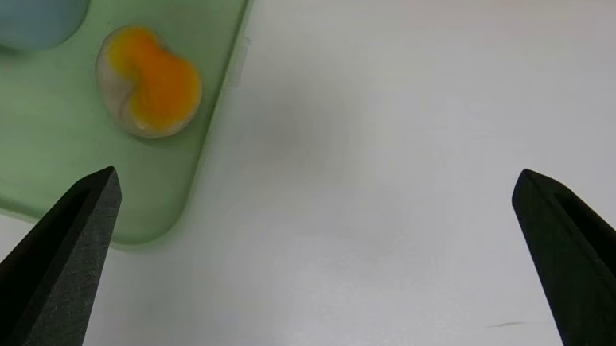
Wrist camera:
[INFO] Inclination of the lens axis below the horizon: 82°
